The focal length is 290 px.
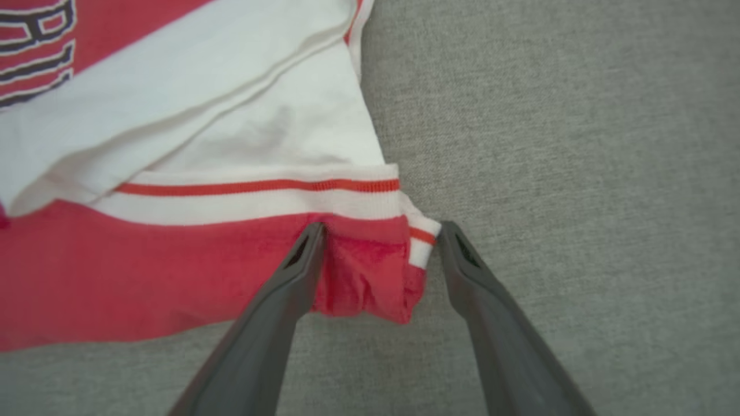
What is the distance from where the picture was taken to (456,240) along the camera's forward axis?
0.091 m

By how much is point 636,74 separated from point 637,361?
0.103 metres

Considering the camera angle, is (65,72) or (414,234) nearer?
(414,234)

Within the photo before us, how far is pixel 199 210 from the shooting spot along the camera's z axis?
0.343 feet

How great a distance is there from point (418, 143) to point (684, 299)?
0.103 meters

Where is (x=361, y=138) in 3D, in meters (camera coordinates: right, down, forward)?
(-0.003, -0.025, 0.102)

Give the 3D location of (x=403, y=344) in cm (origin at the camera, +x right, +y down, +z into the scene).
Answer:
(1.1, 4.6, 9.4)

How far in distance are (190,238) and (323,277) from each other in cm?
5.2

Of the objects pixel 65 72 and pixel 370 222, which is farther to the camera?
pixel 65 72

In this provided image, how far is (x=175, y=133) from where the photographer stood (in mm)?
106

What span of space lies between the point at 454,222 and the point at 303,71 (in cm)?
7.8

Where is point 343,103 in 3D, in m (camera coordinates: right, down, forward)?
(-0.009, -0.038, 0.103)

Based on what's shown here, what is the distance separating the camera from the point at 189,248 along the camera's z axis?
0.103 m

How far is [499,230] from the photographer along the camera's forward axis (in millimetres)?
97

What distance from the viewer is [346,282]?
0.320 ft

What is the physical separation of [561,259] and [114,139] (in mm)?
165

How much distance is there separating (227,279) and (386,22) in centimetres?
11.7

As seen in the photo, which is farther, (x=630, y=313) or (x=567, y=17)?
(x=567, y=17)

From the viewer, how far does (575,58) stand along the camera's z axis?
10.7cm

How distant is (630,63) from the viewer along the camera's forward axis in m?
0.105

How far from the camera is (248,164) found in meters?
0.106
